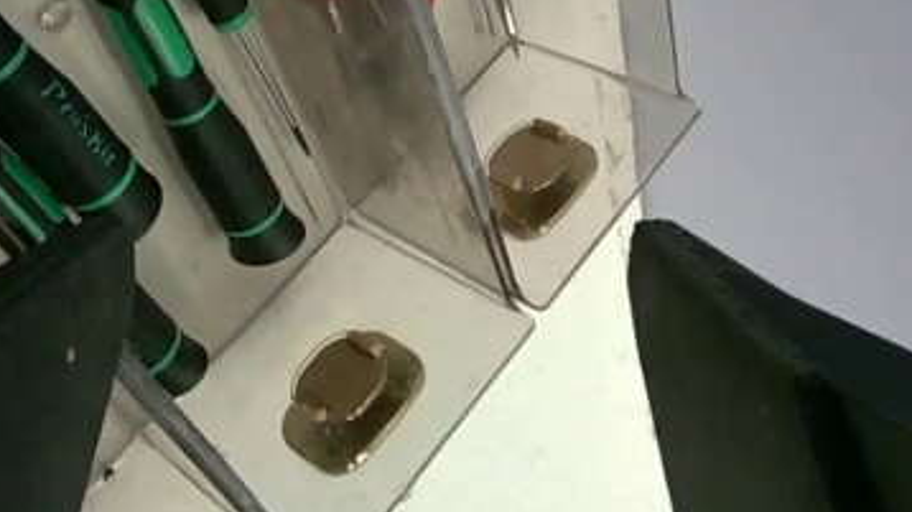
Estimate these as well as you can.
Which way, left or right, should the slim screwdriver at 263,230 be dragged across the image to reach the black-green screwdriver at 26,100? Answer: Left.
Does moving the gripper forward 0.04 meters result in the fingertips passing the slim screwdriver at 263,230? Write 1 for yes and 0 for no. Answer: 0
Does forward motion of 0.07 meters put the gripper's fingertips on the near side of the point level with the black-green screwdriver at 26,100? Write 1 for yes and 0 for no. Answer: 0
To get the black-green screwdriver at 26,100 onto the slim screwdriver at 263,230, is the required image direction down or up? Answer: Down.
